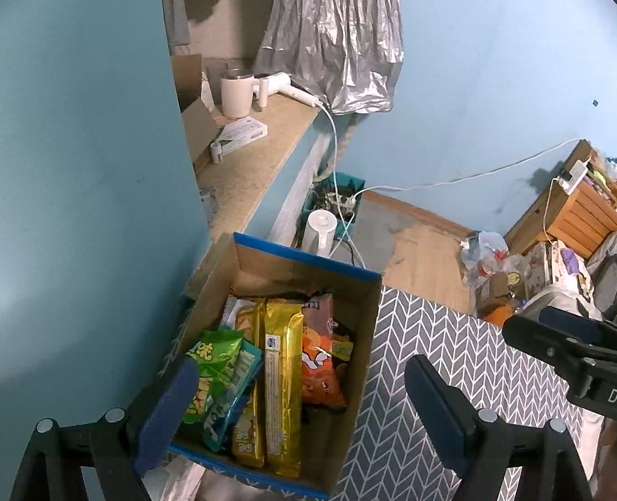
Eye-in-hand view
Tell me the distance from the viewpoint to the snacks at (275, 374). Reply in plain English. In this image, the depth of the snacks at (275, 374) is roughly 0.289 m.
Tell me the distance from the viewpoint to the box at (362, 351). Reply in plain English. In this image, the depth of the box at (362, 351) is roughly 0.350 m.
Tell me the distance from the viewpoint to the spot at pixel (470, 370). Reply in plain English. In this image, the depth of the spot at pixel (470, 370) is roughly 0.427 m.
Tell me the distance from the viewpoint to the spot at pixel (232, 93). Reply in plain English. In this image, the depth of the spot at pixel (232, 93) is roughly 0.654 m.
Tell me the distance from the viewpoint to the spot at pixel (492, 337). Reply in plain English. In this image, the depth of the spot at pixel (492, 337) is roughly 0.467 m.
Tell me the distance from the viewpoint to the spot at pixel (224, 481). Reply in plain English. In this image, the depth of the spot at pixel (224, 481) is roughly 0.752 m.
